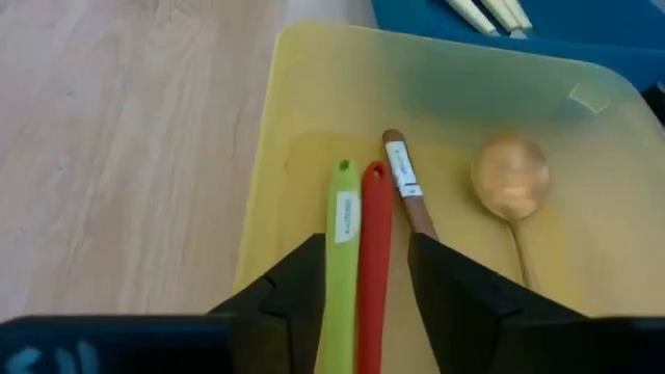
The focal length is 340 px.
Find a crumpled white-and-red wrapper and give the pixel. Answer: not in this picture
Locate the green utensil with one point. Answer: (341, 244)
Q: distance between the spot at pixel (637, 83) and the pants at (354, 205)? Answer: not visible
If I'm looking through this camera, how far away is the spot at pixel (10, 168)? Answer: ~16.7 centimeters
